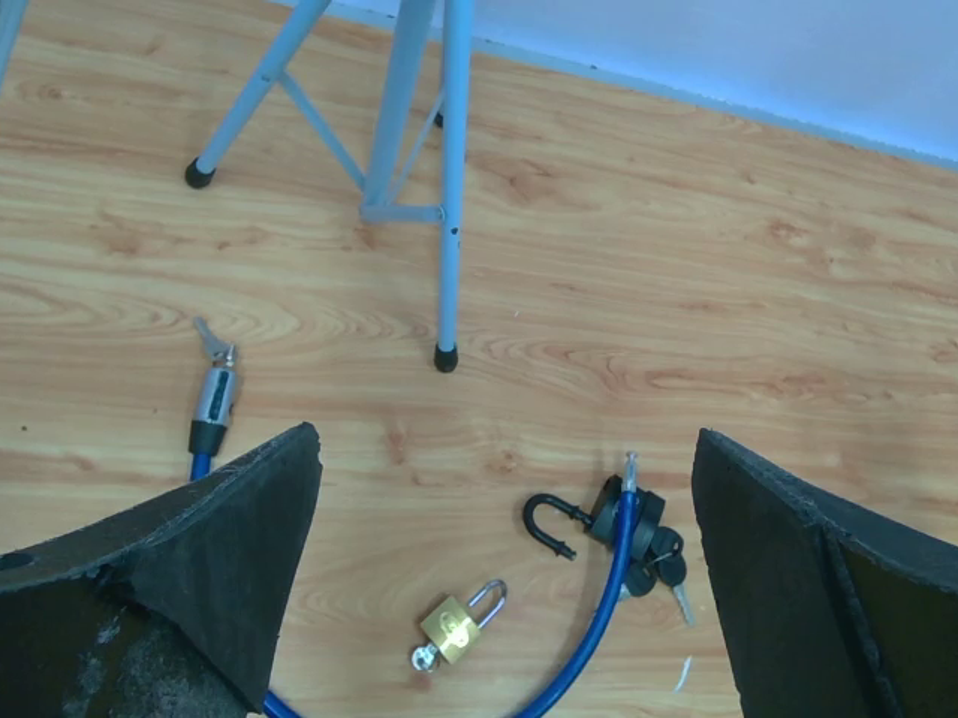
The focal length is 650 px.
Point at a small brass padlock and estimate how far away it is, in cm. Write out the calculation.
Location: (452, 628)
Endpoints: (414, 666), (501, 580)
Size in pixels = sqrt((501 - 414)^2 + (666 - 580)^2) = 122 px
Actual size: about 8.6 cm
Depth = focal length * actual size / size in pixels = 650 * 8.6 / 122 = 45.8 cm
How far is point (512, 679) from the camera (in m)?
0.468
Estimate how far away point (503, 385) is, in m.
0.547
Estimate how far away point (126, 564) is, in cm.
7.4
